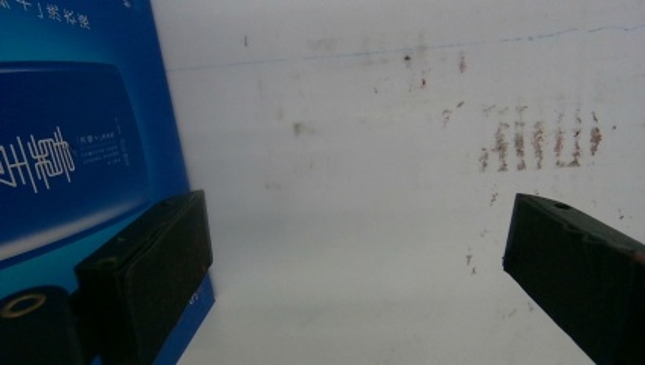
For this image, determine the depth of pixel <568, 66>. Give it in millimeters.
About 189 millimeters
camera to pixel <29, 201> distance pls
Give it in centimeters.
About 10.4 centimeters
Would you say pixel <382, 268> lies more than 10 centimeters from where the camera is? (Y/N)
Y
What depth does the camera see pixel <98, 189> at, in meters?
About 0.134 meters
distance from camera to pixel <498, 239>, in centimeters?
About 22.0 centimeters
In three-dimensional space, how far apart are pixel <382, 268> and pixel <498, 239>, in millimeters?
About 79 millimeters
